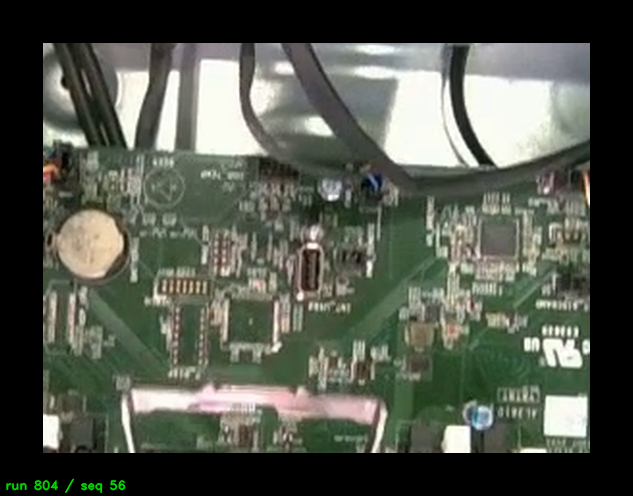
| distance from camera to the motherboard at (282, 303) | 9.1 in |
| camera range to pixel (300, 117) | 9.9 in |
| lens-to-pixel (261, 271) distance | 9.1 in |
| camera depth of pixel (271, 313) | 9.1 in |
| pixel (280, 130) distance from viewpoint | 9.9 in |
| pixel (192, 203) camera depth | 9.2 in |
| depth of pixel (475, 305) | 9.3 in |
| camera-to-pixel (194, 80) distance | 9.9 in |
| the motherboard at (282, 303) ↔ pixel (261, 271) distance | 0.5 in |
